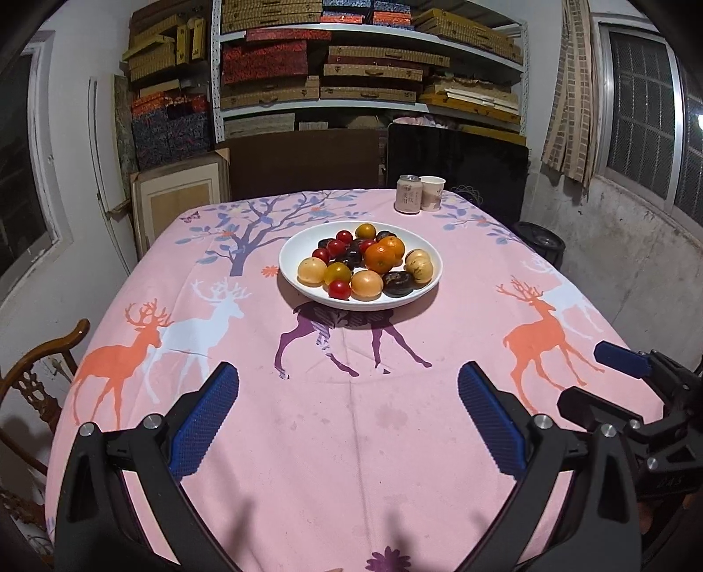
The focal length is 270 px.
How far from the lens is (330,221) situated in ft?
1.989

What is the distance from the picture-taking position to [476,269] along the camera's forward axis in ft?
1.481

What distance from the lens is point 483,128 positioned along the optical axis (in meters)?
1.281

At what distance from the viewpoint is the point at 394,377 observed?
28.2 cm

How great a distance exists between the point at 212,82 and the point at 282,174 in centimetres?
70.6

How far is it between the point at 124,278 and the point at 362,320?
1.605 metres

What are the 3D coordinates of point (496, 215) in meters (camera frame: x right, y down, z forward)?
(0.981, -0.487, 1.539)

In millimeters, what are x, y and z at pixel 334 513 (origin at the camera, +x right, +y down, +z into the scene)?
(-11, 181, 164)

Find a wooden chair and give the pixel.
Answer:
[46,348]

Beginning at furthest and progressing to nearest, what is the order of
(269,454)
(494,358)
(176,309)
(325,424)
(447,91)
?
(447,91) → (176,309) → (494,358) → (325,424) → (269,454)

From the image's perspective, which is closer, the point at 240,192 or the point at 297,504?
the point at 297,504

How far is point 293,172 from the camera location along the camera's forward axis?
4.436 ft

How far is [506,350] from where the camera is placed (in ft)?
0.993

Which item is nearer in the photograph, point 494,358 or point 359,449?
point 359,449

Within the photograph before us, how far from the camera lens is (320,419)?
0.241 metres

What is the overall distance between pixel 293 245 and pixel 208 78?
1.363 meters

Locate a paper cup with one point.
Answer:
(432, 193)

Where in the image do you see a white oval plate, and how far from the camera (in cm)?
[303, 246], 46.6 cm

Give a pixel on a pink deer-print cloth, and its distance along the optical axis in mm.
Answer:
(351, 440), 223 mm

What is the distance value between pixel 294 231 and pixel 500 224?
1.668 feet

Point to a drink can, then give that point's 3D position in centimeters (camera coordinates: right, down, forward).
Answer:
[408, 194], at (14.9, -23.3, 62.2)

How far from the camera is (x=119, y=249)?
1.152 metres
